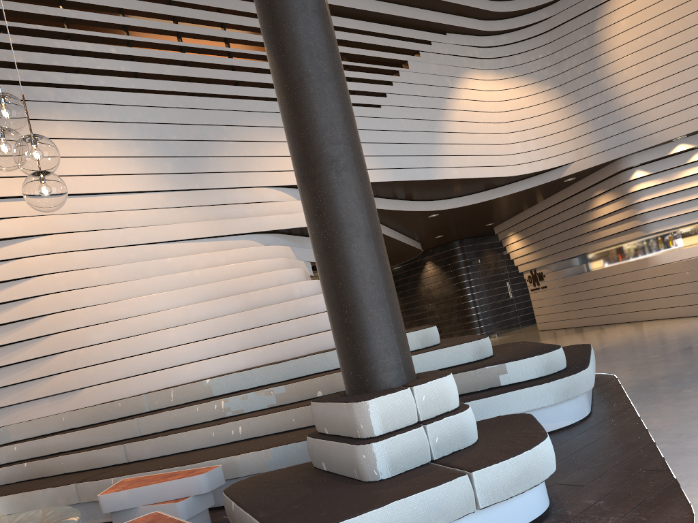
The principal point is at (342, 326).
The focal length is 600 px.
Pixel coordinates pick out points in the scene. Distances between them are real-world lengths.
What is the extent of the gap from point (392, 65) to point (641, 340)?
686 cm

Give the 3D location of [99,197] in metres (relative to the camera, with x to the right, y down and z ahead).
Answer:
(-2.34, -1.25, 5.82)

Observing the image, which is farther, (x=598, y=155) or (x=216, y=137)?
(x=598, y=155)

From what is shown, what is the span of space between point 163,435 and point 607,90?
27.8 ft

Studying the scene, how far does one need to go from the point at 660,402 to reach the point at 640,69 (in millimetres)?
6767

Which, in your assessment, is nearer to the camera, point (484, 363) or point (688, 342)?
point (484, 363)

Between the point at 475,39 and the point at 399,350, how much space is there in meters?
8.43

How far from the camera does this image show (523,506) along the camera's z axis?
2.67 metres

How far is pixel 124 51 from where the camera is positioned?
6167 millimetres

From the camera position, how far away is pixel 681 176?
9.37m

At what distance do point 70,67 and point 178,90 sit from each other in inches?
42.7

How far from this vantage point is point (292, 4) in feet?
9.78

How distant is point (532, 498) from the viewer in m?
2.71

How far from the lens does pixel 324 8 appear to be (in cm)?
306

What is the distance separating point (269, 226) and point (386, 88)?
120 inches

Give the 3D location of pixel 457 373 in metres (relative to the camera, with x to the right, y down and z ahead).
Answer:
(0.85, 0.35, 4.43)

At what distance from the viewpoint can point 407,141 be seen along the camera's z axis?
27.8 feet

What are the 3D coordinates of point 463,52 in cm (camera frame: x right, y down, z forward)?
(192, -434, 952)

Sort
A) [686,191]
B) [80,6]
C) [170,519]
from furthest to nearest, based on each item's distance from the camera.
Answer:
[686,191]
[80,6]
[170,519]

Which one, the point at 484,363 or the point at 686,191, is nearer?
the point at 484,363

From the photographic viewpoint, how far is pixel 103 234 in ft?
18.9

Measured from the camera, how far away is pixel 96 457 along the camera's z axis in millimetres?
5107

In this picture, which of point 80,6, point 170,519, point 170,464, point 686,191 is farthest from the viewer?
point 686,191
